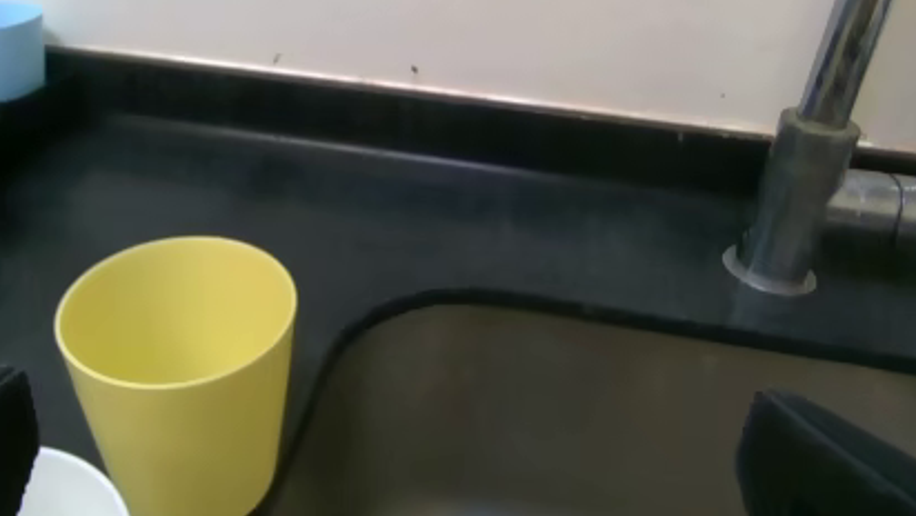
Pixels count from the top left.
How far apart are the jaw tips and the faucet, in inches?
12.8 in

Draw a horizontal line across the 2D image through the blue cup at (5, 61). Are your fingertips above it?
no

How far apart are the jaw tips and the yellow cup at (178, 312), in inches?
7.4 in

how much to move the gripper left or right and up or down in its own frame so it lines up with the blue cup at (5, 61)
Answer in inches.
10.0 in to the left, 3.4 in down

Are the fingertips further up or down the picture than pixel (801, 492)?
up

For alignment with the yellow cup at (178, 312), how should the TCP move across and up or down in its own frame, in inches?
3.2 in to the left, 3.9 in down

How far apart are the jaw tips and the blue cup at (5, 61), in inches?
17.7 in

